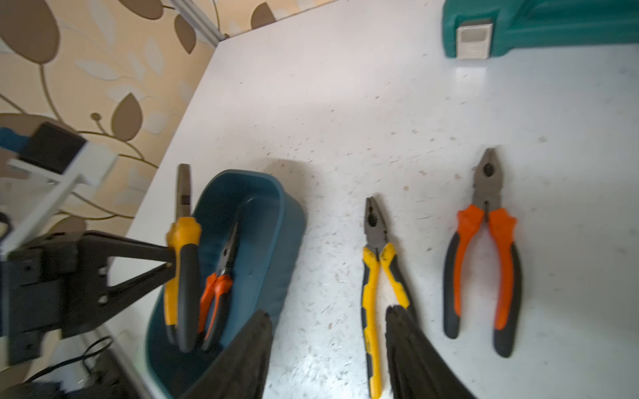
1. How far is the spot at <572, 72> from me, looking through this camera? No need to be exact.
21 cm.
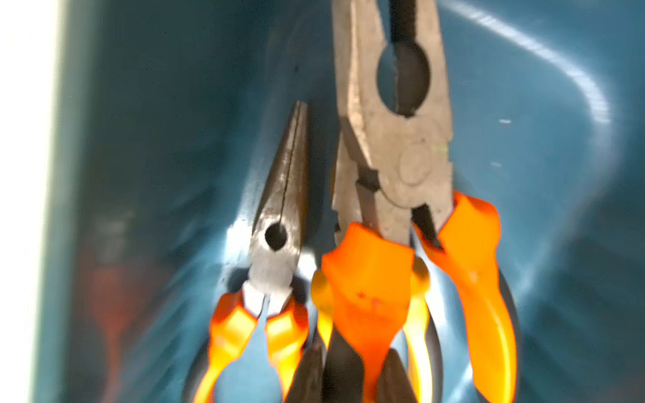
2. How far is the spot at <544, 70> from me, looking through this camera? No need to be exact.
10 cm.
